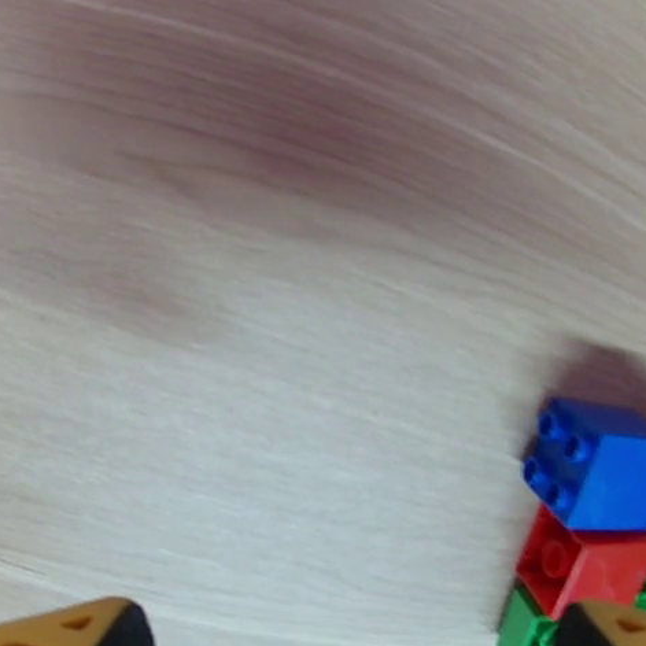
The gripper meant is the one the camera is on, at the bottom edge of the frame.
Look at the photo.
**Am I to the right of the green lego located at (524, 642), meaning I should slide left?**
no

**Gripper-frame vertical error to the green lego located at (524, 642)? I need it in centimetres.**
9.5 cm down

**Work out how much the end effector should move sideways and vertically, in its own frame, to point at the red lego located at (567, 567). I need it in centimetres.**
7.0 cm right, 5.8 cm down

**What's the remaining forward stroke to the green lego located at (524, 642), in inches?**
2.2 in

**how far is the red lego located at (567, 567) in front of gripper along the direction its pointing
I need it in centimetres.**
6.2 cm

